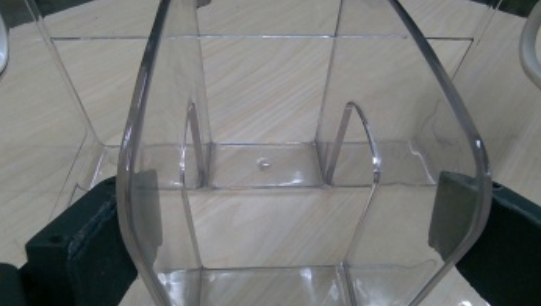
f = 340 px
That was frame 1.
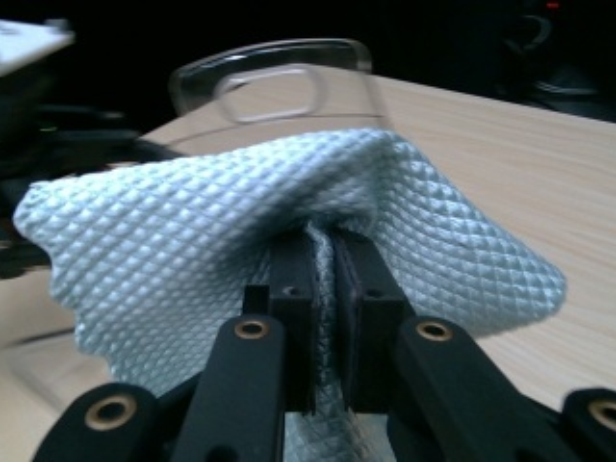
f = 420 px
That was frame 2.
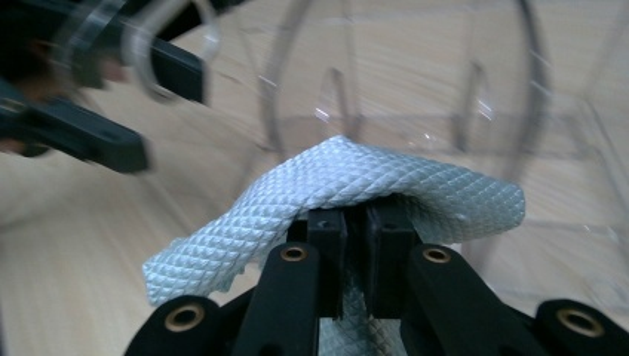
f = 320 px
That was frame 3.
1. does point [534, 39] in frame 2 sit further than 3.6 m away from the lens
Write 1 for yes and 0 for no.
0
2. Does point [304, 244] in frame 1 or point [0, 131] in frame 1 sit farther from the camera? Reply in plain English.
When point [304, 244] in frame 1 and point [0, 131] in frame 1 are compared by camera distance, the farther is point [0, 131] in frame 1.
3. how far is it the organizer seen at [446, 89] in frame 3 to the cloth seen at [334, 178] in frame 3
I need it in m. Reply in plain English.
The actual distance between the organizer seen at [446, 89] in frame 3 and the cloth seen at [334, 178] in frame 3 is close to 0.240 m.
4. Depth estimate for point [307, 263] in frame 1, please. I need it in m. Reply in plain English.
Measured from the camera, point [307, 263] in frame 1 is 0.189 m away.
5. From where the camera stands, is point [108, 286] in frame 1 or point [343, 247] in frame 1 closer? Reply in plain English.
When point [108, 286] in frame 1 and point [343, 247] in frame 1 are compared by distance to the camera, the closer is point [108, 286] in frame 1.
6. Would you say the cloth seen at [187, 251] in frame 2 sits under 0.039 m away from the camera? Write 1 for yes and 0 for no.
0
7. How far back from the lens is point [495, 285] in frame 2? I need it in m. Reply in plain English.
The distance from the camera to point [495, 285] in frame 2 is 0.102 m.
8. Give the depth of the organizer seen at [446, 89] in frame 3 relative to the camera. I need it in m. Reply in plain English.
The organizer seen at [446, 89] in frame 3 has a depth from the camera of 0.285 m.
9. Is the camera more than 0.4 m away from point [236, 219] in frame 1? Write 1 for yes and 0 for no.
0
